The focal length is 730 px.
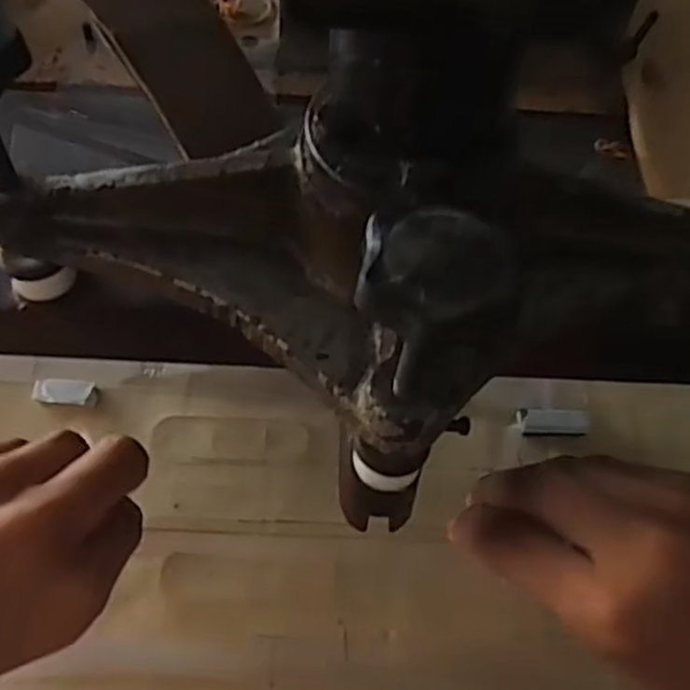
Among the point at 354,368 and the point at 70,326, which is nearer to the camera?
the point at 354,368

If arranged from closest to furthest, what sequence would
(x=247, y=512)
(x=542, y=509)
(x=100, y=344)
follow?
1. (x=542, y=509)
2. (x=100, y=344)
3. (x=247, y=512)

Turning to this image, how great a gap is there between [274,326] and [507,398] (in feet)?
0.521

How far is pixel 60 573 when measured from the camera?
0.196 metres

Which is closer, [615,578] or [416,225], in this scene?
[416,225]

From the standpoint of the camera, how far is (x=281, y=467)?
1.031 ft

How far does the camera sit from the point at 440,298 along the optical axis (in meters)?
0.144

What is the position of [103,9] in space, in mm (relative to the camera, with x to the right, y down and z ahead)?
(-91, -127, 277)

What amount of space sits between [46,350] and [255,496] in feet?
0.336

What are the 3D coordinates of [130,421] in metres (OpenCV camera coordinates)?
(-0.094, 0.034, 0.322)

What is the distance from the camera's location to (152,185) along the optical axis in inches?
8.57

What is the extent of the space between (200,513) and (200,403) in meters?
0.051

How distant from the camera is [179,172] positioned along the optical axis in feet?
0.710

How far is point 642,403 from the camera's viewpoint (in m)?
0.342

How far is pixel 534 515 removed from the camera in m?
0.244

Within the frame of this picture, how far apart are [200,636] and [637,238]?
8.25 inches

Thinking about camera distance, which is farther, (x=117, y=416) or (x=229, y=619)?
(x=117, y=416)

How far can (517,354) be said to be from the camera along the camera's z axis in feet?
0.755

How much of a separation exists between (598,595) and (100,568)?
14.6cm

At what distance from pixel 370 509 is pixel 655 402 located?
166 millimetres

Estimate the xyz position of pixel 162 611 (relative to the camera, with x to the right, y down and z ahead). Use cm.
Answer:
(-6.9, 10.1, 27.9)

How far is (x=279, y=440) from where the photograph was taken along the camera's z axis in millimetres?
320

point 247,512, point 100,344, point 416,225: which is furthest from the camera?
point 247,512
